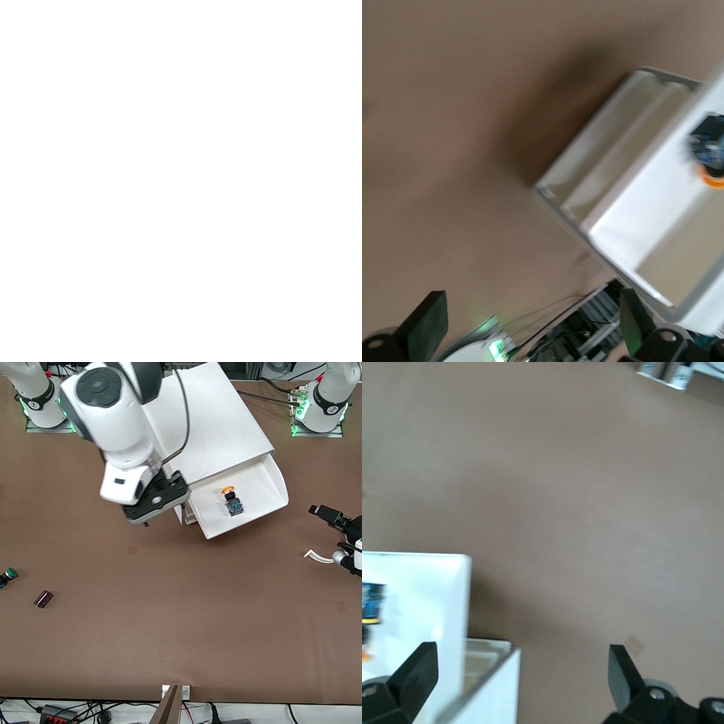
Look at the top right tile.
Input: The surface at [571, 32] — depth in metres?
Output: 0.379 meters.
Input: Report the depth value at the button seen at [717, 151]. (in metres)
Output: 0.267 meters.
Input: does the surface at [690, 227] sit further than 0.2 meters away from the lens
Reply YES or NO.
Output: YES.
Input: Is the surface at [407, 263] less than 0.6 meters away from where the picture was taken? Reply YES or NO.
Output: YES.
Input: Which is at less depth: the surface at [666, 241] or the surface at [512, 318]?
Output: The surface at [666, 241].
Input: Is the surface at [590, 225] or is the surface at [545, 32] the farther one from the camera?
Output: The surface at [545, 32].
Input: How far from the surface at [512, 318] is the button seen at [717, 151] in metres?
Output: 0.545 meters.
